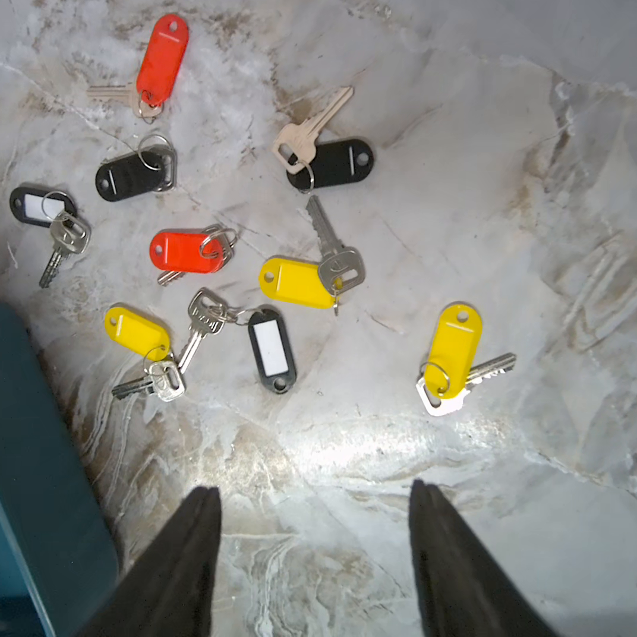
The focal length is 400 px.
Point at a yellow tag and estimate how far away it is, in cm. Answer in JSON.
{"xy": [287, 278], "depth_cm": 23.0}
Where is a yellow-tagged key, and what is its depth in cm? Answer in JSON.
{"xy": [132, 331], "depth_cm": 25.3}
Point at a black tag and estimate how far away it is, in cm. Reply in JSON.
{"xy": [343, 163], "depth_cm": 21.7}
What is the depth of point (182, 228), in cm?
24.4
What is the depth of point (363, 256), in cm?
22.3
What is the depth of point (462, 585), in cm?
6.5
